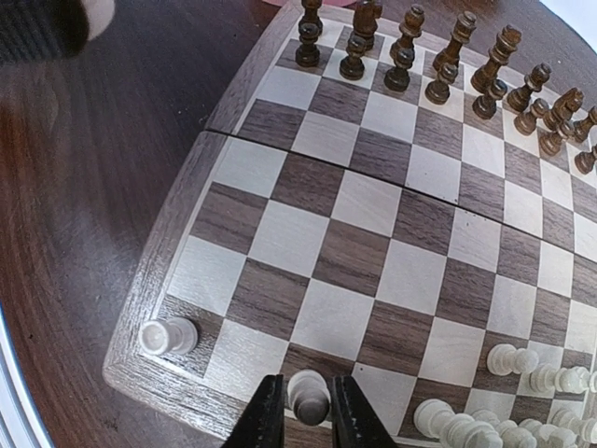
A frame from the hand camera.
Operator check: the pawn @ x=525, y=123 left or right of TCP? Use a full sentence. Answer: Relative to my fingers, the pawn @ x=525, y=123 is on my right.
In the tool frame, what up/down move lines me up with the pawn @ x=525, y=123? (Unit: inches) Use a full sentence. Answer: In the gripper's own frame, the vertical correction needed to align with the pawn @ x=525, y=123 is 3.1in up.
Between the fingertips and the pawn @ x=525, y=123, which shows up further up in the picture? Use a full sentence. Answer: The pawn @ x=525, y=123 is further up in the picture.
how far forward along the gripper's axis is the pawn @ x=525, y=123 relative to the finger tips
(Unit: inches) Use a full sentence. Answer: Only counting the approach direction, the pawn @ x=525, y=123 is forward of the fingertip plane by 4.6in.
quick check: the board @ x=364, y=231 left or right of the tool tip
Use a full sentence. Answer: Relative to the end effector, the board @ x=364, y=231 falls on the right.
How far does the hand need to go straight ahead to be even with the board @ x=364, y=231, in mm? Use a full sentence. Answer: Along the tool axis, the board @ x=364, y=231 sits beyond the tool tip by 71mm.
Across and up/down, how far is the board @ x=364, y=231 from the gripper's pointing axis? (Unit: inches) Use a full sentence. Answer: To line the gripper up with the board @ x=364, y=231 in its own frame, it should move 1.1in to the right and 0.9in up.
